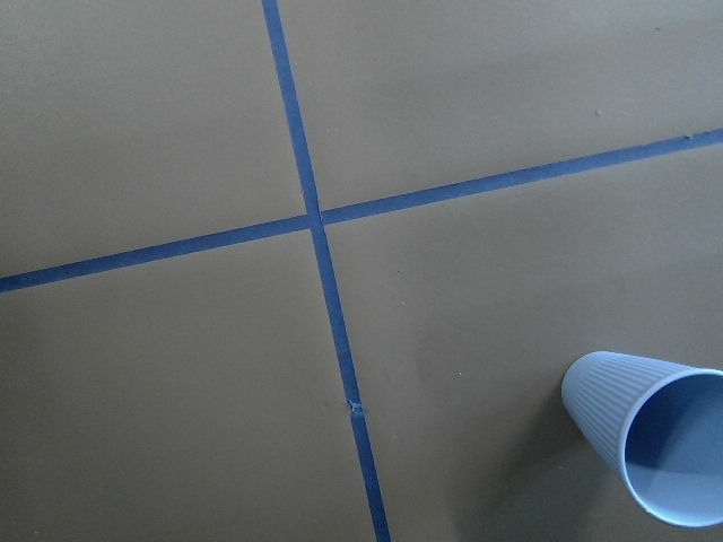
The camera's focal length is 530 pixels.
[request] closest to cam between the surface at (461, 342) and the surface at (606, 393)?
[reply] the surface at (606, 393)
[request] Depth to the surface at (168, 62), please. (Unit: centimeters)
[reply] 35.4 centimetres
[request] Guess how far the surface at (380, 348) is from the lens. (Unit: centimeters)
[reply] 36.6 centimetres
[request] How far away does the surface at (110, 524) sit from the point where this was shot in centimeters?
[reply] 36.5 centimetres
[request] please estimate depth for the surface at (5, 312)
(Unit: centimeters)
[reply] 35.8 centimetres
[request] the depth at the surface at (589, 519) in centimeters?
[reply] 37.4 centimetres
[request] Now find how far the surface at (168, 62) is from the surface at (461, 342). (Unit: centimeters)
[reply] 27.6 centimetres
